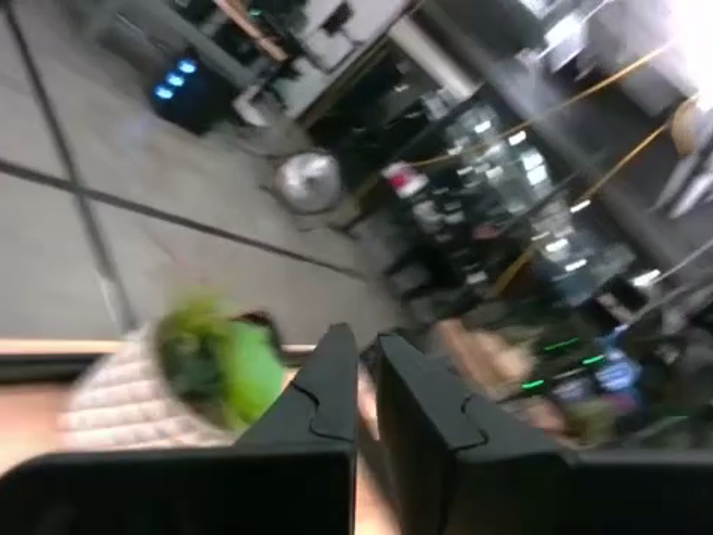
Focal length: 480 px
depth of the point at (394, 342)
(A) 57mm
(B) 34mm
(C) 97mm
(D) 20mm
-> C
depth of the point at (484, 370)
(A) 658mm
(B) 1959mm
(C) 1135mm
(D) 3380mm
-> B
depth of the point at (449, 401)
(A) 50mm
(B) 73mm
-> B
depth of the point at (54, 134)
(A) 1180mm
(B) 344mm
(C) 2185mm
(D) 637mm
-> C
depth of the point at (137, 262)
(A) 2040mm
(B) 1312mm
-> A
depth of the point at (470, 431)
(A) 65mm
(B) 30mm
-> A
